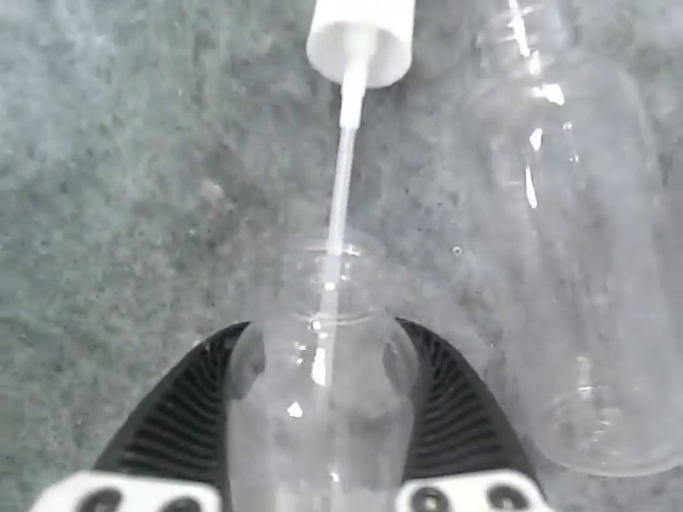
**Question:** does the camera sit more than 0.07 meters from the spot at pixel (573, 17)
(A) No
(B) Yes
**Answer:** (B)

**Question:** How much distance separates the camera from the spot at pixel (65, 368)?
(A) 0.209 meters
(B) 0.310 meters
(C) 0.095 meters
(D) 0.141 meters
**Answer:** (D)

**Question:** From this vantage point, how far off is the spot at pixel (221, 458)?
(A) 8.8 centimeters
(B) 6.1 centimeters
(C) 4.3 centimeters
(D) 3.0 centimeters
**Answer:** (A)

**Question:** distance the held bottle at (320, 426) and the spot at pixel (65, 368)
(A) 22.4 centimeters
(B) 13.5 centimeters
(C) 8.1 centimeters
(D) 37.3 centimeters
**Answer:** (C)

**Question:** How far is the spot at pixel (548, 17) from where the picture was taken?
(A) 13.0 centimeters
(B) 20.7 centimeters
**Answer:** (A)

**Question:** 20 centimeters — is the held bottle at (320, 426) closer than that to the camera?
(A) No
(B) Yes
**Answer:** (B)

